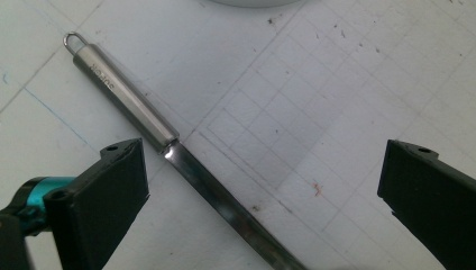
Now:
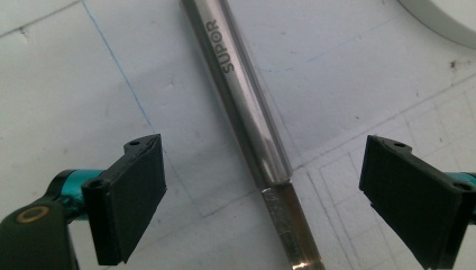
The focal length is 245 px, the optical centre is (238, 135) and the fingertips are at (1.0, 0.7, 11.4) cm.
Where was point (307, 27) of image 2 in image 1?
[160, 43]
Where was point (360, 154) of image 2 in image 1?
[233, 105]
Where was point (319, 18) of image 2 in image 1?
[166, 34]
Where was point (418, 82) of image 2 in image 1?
[251, 42]
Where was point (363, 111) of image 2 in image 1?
[221, 77]
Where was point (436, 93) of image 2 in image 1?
[268, 44]
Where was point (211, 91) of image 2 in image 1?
[116, 107]
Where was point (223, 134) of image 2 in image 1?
[134, 130]
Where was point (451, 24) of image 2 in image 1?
out of view
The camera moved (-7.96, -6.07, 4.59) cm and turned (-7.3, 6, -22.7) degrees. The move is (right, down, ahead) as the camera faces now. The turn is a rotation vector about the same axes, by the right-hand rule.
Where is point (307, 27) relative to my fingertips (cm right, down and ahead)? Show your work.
In image 1: (160, 43)
Lens distortion: small
With the camera's turn undone = (160, 43) rotated by (7.3, -6, 22.7) degrees = (178, -29)
Parallax in x = 178 - 307 = -129 px
Pixels from centre = 178 - 238 = -60 px
Depth = (focal length * move right - pixels from centre * move ahead) / parallax = (245 * (-7.96) - (-60) * 4.59) / (-129) = (-1950.2 - (-275.4)) / (-129) = -1674.8 / (-129) = 13.0 cm
Right of the camera = (x - centre x) * depth / focal length = (307 - 238) * 13.0 / 245 = 3.7 cm
Down from the camera = (y - centre y) * depth / focal length = (27 - 135) * 13.0 / 245 = -5.7 cm
Offset = (right, down, depth) - fingertips = (3.7, -5.7, 13.0) - (1.0, 0.7, 11.4) = (2.7, -6.4, 1.6) cm
Would closing now pinch that exact spot? no
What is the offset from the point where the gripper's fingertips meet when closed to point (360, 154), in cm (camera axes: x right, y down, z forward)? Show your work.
In image 1: (233, 105)
Lens distortion: small
With the camera's turn undone = (233, 105) rotated by (7.3, -6, 22.7) degrees = (226, 68)
Parallax in x = 226 - 360 = -134 px
Pixels from centre = 226 - 238 = -12 px
Depth = (focal length * move right - pixels from centre * move ahead) / parallax = (245 * (-7.96) - (-12) * 4.59) / (-134) = (-1950.2 - (-55.08)) / (-134) = -1895.12 / (-134) = 14.1 cm
Right of the camera = (x - centre x) * depth / focal length = (360 - 238) * 14.1 / 245 = 7.0 cm
Down from the camera = (y - centre y) * depth / focal length = (154 - 135) * 14.1 / 245 = 1.1 cm
Offset = (right, down, depth) - fingertips = (7.0, 1.1, 14.1) - (1.0, 0.7, 11.4) = (6.0, 0.4, 2.7) cm
Would closing now pinch that exact spot? no
